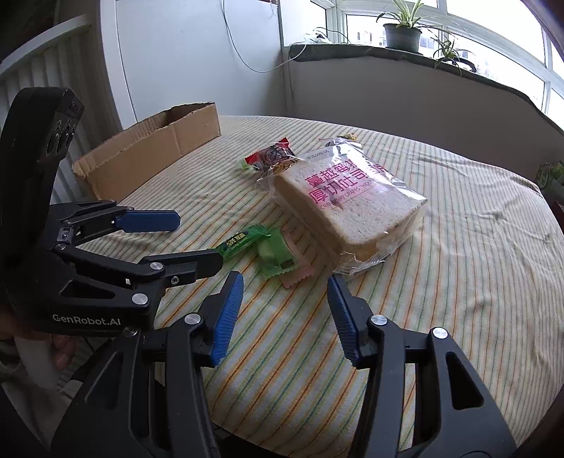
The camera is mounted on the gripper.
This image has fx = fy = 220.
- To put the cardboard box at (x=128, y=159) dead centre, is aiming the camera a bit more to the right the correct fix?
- no
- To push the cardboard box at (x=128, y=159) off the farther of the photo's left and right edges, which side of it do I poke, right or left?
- left
